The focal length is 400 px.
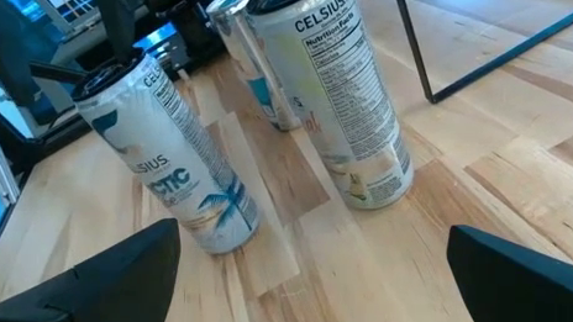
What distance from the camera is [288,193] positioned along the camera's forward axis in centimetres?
34.2

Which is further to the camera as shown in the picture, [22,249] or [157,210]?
[22,249]

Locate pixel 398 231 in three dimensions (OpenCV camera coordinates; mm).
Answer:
(73, 46, 263)

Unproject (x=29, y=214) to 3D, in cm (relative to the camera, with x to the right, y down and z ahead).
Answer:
(-35.8, 7.4, 54.9)

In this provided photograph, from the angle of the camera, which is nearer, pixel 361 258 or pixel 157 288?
pixel 157 288

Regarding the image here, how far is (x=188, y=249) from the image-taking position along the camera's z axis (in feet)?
1.126

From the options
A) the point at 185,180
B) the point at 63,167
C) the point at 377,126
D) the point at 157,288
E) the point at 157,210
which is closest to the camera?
the point at 157,288

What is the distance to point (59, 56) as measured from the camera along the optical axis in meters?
1.031

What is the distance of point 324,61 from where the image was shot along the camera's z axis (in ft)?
0.696

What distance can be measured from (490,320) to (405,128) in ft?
0.851

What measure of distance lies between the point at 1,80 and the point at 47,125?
1.869 ft

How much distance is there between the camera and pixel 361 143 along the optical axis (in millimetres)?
247

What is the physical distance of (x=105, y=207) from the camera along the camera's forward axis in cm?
46.4

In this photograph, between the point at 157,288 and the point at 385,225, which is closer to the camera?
the point at 157,288

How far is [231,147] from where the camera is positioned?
441mm

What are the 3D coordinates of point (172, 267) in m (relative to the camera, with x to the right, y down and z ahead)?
(-0.028, 0.026, 0.096)

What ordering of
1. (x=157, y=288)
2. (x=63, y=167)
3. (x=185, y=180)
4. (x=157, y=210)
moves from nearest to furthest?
(x=157, y=288) < (x=185, y=180) < (x=157, y=210) < (x=63, y=167)

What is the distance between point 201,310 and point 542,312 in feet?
0.815

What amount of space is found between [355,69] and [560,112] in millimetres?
162

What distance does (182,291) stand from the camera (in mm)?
308

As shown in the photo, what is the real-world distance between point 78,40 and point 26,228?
71.6 cm

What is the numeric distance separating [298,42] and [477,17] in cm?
29.6

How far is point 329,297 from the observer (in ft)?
0.812
